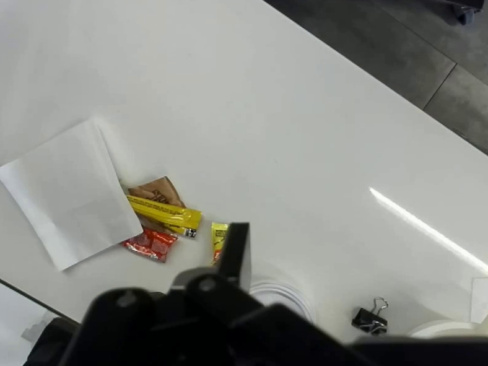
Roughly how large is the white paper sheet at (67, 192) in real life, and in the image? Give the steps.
Actual size ≈ 12.2 cm
Opposite edges: (43, 143), (97, 252)
Apparent size = √((97 - 43)² + (252 - 143)²) = 122 px
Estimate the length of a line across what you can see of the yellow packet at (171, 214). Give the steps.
Actual size ≈ 6.7 cm
Opposite edges: (131, 206), (199, 221)
Apparent size = √((199 - 131)² + (221 - 206)²) = 70 px
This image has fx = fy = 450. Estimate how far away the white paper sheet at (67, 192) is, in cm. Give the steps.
Distance from the camera = focal length × actual size / apparent size = 450 × 12.2 / 122 = 45.0 cm
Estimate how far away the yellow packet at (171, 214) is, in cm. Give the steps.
Distance from the camera = focal length × actual size / apparent size = 450 × 6.7 / 70 = 43.1 cm
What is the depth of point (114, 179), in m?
0.442
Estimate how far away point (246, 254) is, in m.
0.137
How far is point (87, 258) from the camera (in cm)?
48.1
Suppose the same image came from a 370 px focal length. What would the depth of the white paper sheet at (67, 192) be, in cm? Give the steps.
Distance from the camera = focal length × actual size / apparent size = 370 × 12.2 / 122 = 37.0 cm
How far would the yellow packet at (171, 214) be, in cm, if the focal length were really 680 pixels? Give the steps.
Distance from the camera = focal length × actual size / apparent size = 680 × 6.7 / 70 = 65.1 cm
